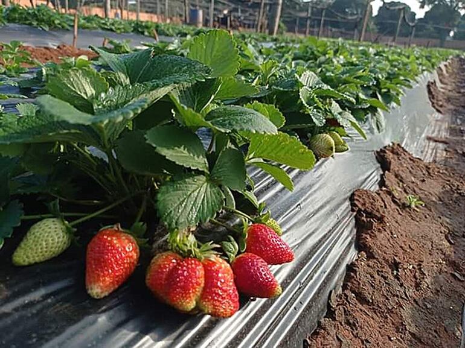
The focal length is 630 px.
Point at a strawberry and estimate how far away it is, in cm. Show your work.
Location: (110, 260)
Edges: (95, 298), (122, 230)
Apparent size = sqrt((122 - 95)^2 + (298 - 230)^2) = 73 px
Actual size ≈ 4.7 cm
Distance from the camera = focal length * actual size / apparent size = 630 * 4.7 / 73 = 40.6 cm
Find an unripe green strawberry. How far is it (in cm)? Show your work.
Location: (42, 242)
Edges: (12, 262), (66, 227)
Apparent size = sqrt((66 - 12)^2 + (262 - 227)^2) = 64 px
Actual size ≈ 4.2 cm
Distance from the camera = focal length * actual size / apparent size = 630 * 4.2 / 64 = 41.3 cm
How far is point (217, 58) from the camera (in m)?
0.470
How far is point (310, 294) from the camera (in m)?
0.552
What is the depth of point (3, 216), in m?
0.400
